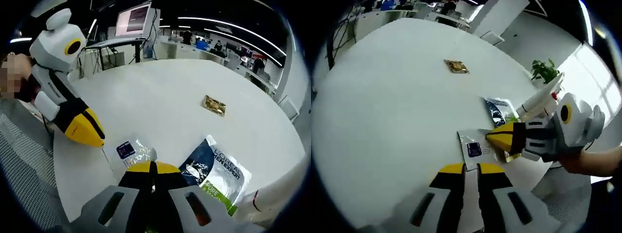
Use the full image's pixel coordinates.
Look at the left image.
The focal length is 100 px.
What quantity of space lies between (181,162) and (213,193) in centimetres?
6.4

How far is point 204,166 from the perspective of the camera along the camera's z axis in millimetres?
115

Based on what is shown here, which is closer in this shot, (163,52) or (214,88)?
(214,88)

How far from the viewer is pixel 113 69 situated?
395mm

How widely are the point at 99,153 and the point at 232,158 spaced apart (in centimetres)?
20.7

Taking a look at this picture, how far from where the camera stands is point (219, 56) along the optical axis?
164.7 cm

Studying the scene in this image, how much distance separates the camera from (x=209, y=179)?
101mm

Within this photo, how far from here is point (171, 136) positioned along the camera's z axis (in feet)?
0.516

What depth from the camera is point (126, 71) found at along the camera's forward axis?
365 millimetres

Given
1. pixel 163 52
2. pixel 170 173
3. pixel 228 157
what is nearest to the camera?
pixel 170 173

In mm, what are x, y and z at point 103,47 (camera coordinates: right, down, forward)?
(-215, -297, 324)

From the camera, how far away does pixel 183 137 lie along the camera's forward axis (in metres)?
0.156

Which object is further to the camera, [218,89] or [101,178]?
[218,89]

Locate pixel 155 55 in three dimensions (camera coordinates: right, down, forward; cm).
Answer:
(6.2, -209.6, 305.9)

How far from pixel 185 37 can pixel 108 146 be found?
463.2 cm

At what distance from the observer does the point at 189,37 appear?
3047 mm

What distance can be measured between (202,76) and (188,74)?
0.070 metres
